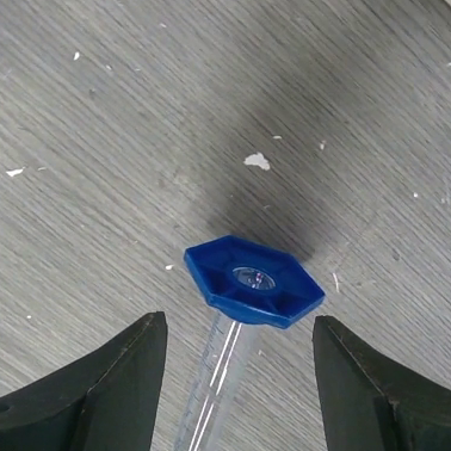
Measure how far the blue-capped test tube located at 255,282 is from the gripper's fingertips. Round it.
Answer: The gap between the jaw tips and the blue-capped test tube located at 255,282 is about 4 cm.
